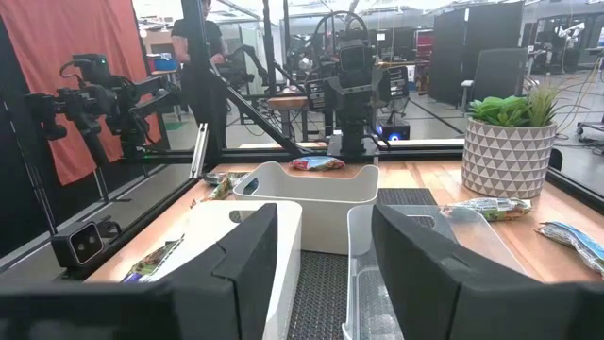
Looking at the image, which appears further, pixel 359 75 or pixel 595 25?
pixel 595 25

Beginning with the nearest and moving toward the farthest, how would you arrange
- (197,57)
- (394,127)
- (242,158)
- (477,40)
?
(197,57)
(242,158)
(394,127)
(477,40)

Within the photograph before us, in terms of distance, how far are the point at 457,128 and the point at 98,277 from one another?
3928mm

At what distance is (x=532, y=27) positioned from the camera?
3.618 m

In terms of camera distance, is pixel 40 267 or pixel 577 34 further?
pixel 577 34

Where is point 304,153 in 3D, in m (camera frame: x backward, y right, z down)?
(-0.773, 0.006, -0.040)

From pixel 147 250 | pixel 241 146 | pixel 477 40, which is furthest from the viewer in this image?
pixel 477 40

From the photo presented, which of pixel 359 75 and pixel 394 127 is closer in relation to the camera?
pixel 359 75

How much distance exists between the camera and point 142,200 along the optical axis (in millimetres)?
611

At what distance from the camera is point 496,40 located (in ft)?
10.796

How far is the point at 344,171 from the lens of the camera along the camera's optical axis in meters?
0.695

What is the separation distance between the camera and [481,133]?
515mm

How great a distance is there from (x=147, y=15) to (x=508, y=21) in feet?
12.613

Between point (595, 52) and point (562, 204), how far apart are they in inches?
175.83

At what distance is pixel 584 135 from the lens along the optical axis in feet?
11.631

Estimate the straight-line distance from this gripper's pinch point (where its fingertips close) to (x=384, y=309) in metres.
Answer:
0.244

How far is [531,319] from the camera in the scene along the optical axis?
1.73 inches

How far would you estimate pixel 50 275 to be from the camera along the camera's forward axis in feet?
1.269

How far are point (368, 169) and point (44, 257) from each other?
49.4 cm

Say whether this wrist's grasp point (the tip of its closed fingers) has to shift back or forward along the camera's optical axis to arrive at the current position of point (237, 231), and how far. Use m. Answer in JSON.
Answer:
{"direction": "back", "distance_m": 0.030}

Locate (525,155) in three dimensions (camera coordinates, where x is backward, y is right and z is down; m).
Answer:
(-0.487, 0.361, -0.022)

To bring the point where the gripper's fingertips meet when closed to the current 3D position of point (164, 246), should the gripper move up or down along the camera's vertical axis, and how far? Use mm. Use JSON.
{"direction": "down", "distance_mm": 90}

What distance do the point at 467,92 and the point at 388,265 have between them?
3.956 m

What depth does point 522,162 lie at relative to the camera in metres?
0.492

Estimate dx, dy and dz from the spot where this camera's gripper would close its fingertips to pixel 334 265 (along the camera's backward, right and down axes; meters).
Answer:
(-0.269, 0.030, 0.102)

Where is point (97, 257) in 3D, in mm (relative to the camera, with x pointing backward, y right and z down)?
(-419, -284, 123)

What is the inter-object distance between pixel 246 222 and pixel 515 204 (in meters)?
0.492
